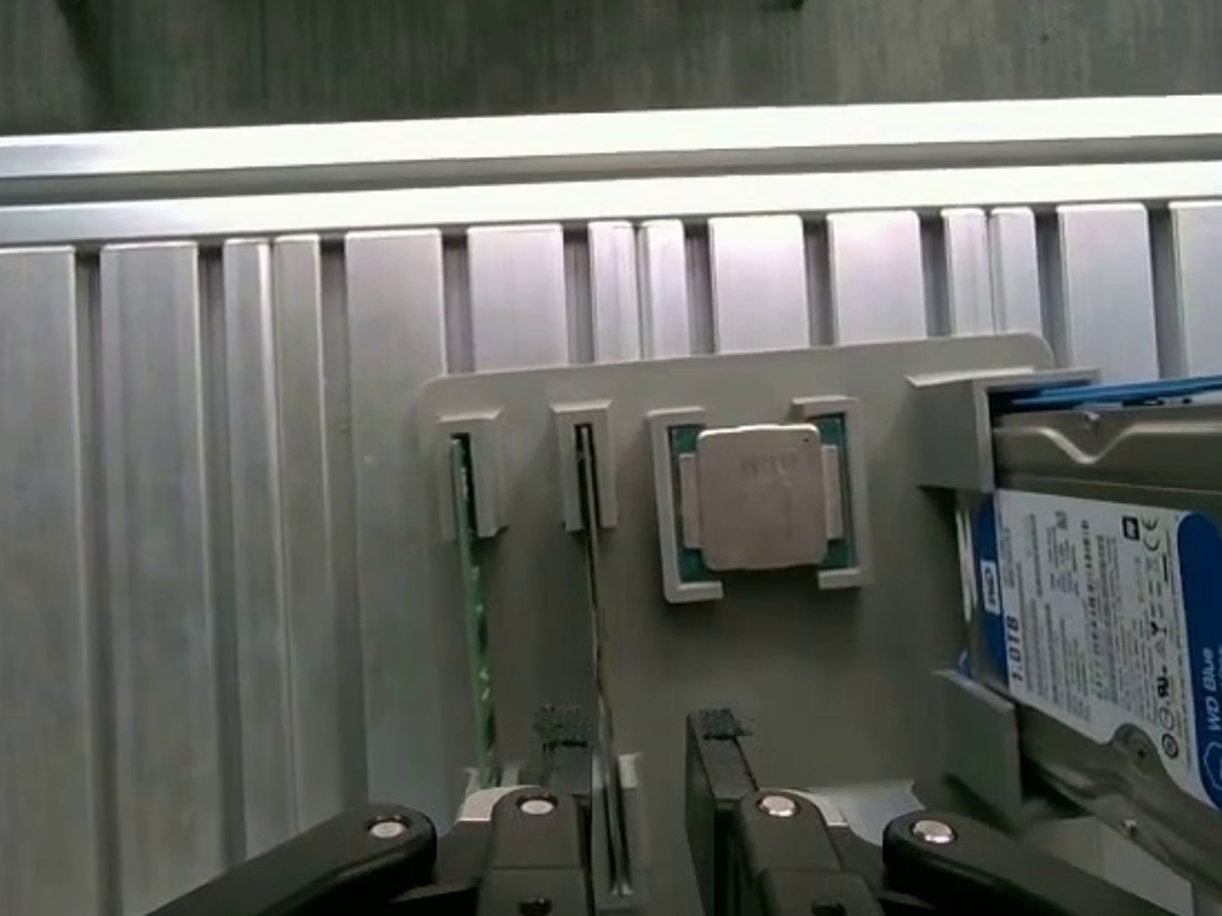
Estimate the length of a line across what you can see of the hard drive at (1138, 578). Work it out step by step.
Physical size ≈ 9.9 cm
Endpoints: (1138, 406), (1138, 841)
Size in the image = 841 - 406 = 435 px
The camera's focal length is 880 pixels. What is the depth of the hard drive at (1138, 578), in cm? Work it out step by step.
Depth = focal length · physical size / size in the image = 880 · 9.9 / 435 = 20.0 cm
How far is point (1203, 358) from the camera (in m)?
0.29
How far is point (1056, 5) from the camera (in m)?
1.19
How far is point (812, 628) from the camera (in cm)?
27.9
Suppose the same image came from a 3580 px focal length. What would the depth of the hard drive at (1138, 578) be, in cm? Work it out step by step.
Depth = focal length · physical size / size in the image = 3580 · 9.9 / 435 = 81.5 cm
